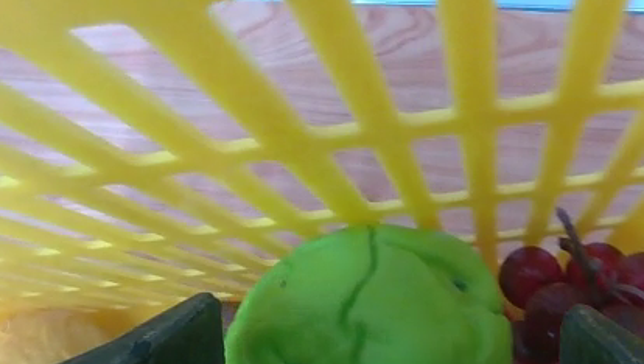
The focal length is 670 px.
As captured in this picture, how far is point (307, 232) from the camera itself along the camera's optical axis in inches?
6.72

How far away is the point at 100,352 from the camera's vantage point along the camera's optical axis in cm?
11.4

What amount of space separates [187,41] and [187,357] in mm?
69

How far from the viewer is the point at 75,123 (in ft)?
0.34

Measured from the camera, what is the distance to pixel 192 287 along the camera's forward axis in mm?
240

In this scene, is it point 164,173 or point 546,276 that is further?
point 546,276

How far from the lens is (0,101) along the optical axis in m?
0.10

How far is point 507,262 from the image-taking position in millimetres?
206

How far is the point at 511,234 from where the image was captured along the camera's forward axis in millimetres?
189

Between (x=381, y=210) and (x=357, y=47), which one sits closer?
(x=357, y=47)

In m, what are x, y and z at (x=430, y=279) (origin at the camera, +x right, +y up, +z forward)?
(0.024, -0.021, 0.144)

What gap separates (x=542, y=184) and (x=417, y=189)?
1.12 inches

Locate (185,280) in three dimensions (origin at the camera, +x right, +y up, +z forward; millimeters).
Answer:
(-44, -33, 226)

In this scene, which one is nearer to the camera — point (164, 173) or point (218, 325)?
point (164, 173)

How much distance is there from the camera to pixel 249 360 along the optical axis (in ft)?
0.49

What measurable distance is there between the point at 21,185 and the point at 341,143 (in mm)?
60

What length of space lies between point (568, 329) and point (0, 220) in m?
0.12

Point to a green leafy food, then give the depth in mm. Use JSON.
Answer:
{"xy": [367, 363], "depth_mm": 137}
